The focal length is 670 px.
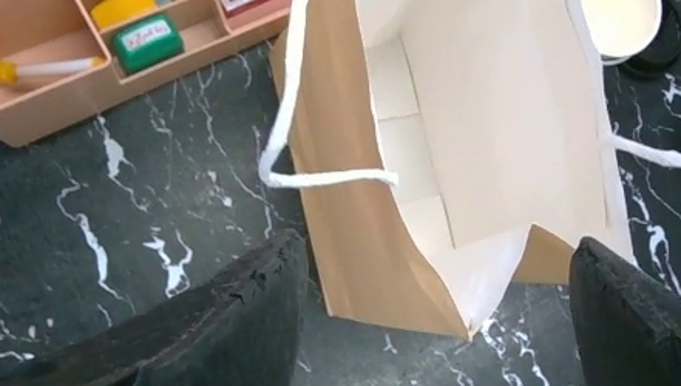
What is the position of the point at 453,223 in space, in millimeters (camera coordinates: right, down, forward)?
(88, 23, 512)

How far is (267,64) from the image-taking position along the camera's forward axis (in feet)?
1.747

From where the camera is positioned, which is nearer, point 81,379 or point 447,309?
point 81,379

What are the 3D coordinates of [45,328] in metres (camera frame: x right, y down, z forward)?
(-0.194, 0.090, 0.486)

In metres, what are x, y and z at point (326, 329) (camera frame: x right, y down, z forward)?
(-0.008, 0.103, 0.516)

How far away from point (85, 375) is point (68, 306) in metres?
0.445

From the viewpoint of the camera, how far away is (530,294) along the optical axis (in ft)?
1.791

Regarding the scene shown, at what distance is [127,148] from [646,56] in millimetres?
443

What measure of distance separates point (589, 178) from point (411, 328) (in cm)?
10.5

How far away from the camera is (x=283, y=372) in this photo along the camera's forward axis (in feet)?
0.444

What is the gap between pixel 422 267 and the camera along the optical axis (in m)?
0.264

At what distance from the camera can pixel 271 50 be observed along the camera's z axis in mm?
523

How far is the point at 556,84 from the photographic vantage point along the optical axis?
29.0cm

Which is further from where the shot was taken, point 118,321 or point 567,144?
point 118,321

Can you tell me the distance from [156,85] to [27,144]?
0.309 ft

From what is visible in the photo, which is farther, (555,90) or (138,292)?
(138,292)

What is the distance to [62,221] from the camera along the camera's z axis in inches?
19.51

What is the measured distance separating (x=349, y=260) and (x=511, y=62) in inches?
6.06

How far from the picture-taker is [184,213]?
20.07 inches

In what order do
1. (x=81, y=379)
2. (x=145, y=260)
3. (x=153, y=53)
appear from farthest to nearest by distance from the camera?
(x=145, y=260) → (x=153, y=53) → (x=81, y=379)

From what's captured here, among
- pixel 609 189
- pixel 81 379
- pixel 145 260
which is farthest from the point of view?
pixel 145 260

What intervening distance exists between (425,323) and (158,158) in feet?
0.952

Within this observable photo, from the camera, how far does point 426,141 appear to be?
0.521 meters
